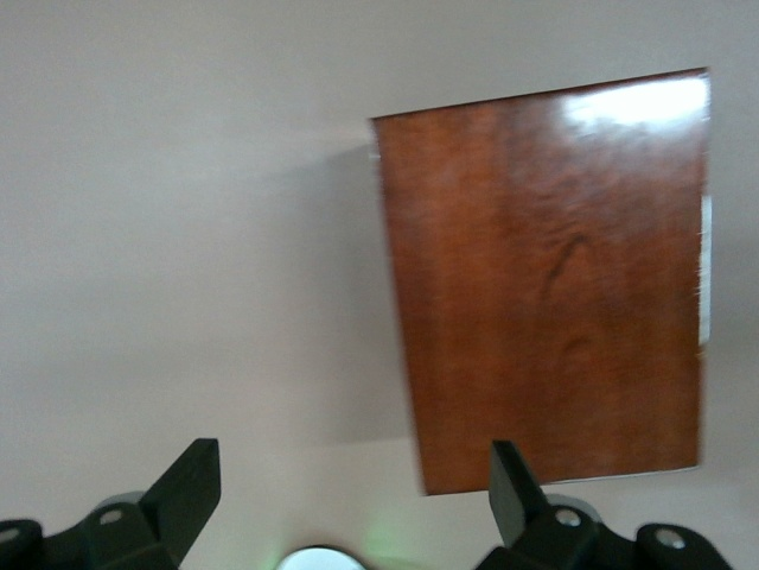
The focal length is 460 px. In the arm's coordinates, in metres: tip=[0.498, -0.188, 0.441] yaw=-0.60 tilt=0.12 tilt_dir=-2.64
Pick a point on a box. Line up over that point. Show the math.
Box: at (544, 285)
Where the gripper would land: (394, 270)
Gap right in the image ≈ 0.132 m
Gap up in the image ≈ 0.019 m, after correcting for the viewing angle (in raw pixels, the point is below the landing spot)
Image right, in the arm's axes = (cos(yaw), sin(yaw)) = (cos(-0.60), sin(-0.60)) = (0.825, -0.565)
Image up, in the arm's axes = (-sin(yaw), cos(yaw)) = (0.565, 0.825)
Move = gap right × image right + gap up × image up = 0.132 × (0.825, -0.565) + 0.019 × (0.565, 0.825) = (0.120, -0.059) m
New position = tip + move = (0.498, -0.188) + (0.120, -0.059) = (0.618, -0.247) m
Distance to move = √(0.120² + (-0.059)²) = 0.134 m
Already lined up (within 0.02 m)? 0.134 ≥ 0.02, so no
